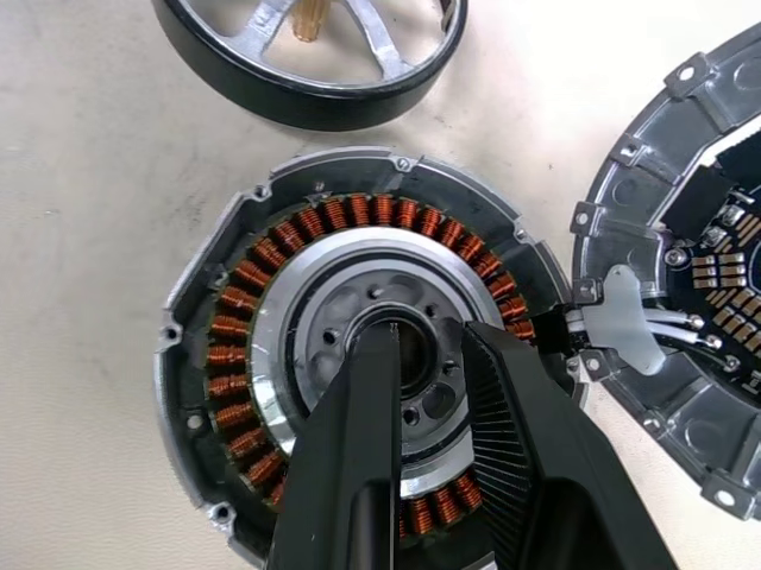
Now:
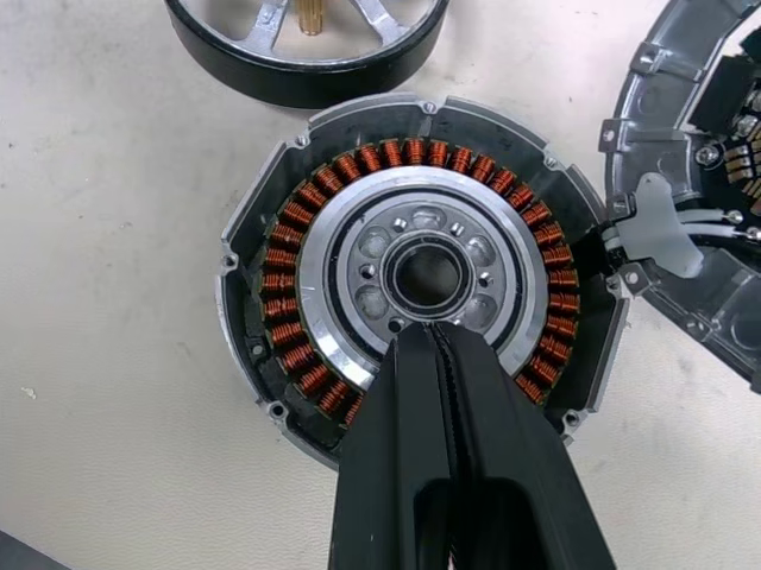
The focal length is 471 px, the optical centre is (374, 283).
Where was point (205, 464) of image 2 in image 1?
[104, 506]
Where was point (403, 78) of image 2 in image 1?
[395, 115]
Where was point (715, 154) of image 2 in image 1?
[683, 258]
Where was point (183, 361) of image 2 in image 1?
[97, 381]
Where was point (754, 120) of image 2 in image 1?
[723, 233]
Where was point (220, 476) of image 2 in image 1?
[120, 521]
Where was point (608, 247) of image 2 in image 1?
[571, 329]
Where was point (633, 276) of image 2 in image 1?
[594, 362]
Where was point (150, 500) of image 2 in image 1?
[25, 546]
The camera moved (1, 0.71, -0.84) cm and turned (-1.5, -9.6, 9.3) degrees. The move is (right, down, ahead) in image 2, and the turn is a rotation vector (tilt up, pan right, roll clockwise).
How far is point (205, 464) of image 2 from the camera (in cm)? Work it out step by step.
In image 1: (104, 506)
Lens distortion: small
With the camera's turn undone = (104, 506) rotated by (1.5, 9.6, -9.3) degrees = (237, 507)
Parallax in y = 507 - 464 = 43 px
Pixels from centre = 507 - 283 = 224 px
Depth = (focal length * move down - pixels from centre * move ahead) / parallax = (471 * 0.71 - 224 * (-0.84)) / 43 = (334.41 - (-188.16)) / 43 = 522.57 / 43 = 12.2 cm
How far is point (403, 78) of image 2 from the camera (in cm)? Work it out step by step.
In image 1: (395, 115)
Lens distortion: small
With the camera's turn undone = (395, 115) rotated by (1.5, 9.6, -9.3) degrees = (446, 90)
Parallax in x = 446 - 403 = 43 px
Pixels from centre = 446 - 374 = 72 px
Depth = (focal length * move right - pixels from centre * move ahead) / parallax = (471 * 1 - 72 * (-0.84)) / 43 = (471 - (-60.48)) / 43 = 531.48 / 43 = 12.4 cm
